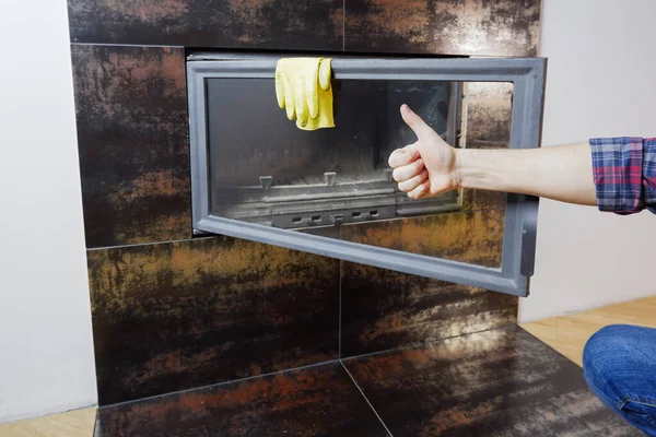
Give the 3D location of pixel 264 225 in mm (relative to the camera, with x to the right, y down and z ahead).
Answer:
(-149, 17, 1256)

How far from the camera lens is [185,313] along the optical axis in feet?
4.80

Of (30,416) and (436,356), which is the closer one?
(30,416)

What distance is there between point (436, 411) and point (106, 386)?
870 mm

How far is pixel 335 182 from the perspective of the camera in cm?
127

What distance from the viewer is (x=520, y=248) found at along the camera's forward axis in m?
0.92

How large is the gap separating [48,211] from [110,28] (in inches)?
18.3

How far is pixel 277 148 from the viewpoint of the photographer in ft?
4.12

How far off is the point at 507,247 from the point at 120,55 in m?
0.98

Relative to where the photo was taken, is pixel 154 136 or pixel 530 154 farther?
pixel 154 136

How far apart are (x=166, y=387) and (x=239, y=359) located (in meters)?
0.21

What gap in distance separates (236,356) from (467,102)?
944 millimetres

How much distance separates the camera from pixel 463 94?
42.5 inches

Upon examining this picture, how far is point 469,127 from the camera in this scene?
1.06 metres

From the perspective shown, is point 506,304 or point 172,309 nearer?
point 172,309

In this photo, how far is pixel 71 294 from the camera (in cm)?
138

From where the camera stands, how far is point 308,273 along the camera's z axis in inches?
61.7

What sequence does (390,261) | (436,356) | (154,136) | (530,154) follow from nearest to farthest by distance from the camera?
(530,154)
(390,261)
(154,136)
(436,356)

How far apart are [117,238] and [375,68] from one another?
806mm

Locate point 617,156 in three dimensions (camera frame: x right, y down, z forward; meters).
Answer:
(0.43, -0.09, 0.80)

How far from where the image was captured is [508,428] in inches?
52.3

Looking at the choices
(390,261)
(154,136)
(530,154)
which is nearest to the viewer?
(530,154)

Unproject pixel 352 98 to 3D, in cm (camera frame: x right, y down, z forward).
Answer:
(5, -24, 108)
